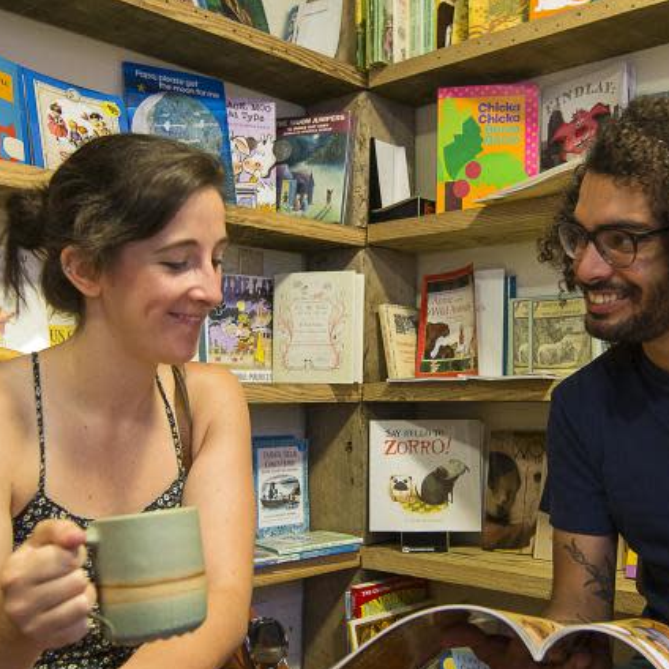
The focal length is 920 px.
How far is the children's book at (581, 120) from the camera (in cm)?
224.4
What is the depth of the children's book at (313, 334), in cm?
236.7
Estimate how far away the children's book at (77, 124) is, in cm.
200.2
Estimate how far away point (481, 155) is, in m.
2.32
